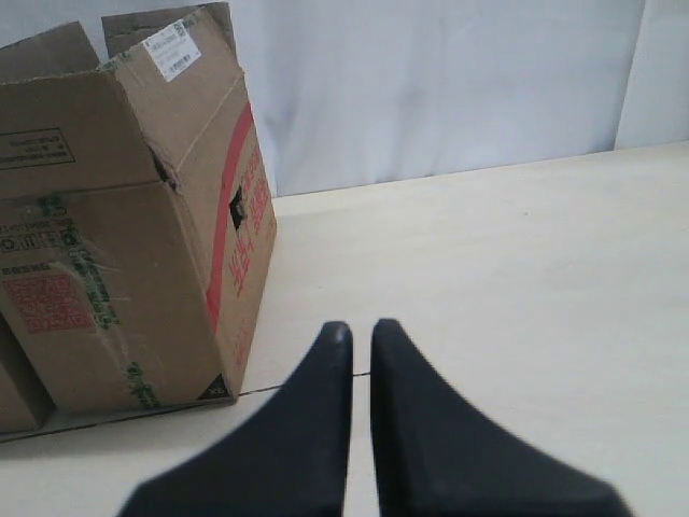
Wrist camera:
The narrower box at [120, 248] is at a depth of 0.32 m.
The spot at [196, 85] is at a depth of 0.39 m.
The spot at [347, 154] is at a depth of 0.69 m.
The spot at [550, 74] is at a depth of 0.65 m.
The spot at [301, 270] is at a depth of 0.54 m.
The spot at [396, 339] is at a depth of 0.10 m.
